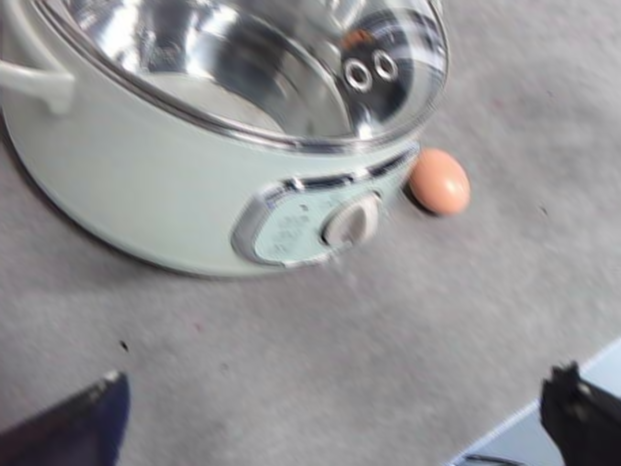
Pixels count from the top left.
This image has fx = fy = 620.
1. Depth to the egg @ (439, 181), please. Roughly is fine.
It's roughly 0.48 meters from the lens.
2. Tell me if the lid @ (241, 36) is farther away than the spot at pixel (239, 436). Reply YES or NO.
YES.
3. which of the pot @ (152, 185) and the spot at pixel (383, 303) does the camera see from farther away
The spot at pixel (383, 303) is the more distant one.
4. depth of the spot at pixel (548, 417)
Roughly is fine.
Its depth is about 0.13 meters.
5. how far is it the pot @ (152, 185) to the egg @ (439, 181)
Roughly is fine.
Approximately 0.25 meters.
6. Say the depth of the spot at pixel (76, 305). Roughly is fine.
Looks like 0.35 meters.
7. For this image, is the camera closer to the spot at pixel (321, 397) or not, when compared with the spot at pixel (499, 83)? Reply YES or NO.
YES.
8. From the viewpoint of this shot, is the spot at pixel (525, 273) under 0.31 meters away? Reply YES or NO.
NO.
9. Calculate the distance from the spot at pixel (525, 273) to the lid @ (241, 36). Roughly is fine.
About 0.29 meters.
